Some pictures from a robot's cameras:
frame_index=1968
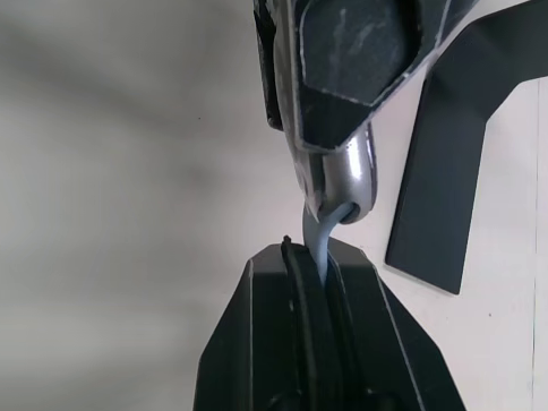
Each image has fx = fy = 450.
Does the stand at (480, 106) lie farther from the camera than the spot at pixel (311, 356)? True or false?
True.
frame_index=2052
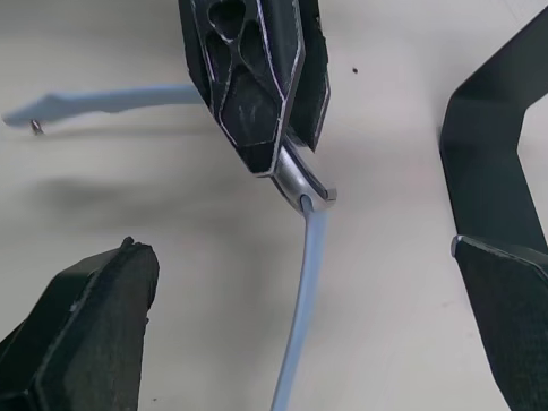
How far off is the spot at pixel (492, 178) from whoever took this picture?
25.1 cm.
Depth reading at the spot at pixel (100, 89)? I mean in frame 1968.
11.6 cm.
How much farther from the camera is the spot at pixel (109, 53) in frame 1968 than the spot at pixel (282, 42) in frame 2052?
2.7 cm.
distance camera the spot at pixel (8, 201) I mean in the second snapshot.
16.7 cm.
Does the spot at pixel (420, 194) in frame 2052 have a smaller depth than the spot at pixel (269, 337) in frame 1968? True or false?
False.
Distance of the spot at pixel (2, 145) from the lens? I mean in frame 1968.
10.1 cm.
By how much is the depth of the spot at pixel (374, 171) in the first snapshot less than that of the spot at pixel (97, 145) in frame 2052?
12.0 cm.
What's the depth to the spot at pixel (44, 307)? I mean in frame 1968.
10.5 cm.
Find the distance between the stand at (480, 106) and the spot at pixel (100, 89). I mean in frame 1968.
19.3 cm.
